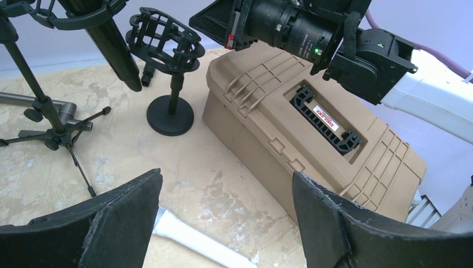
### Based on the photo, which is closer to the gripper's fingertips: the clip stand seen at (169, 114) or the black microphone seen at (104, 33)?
The black microphone.

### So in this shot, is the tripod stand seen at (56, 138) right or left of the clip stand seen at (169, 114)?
Left.

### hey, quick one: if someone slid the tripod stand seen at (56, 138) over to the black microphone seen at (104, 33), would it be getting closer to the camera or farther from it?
Closer.

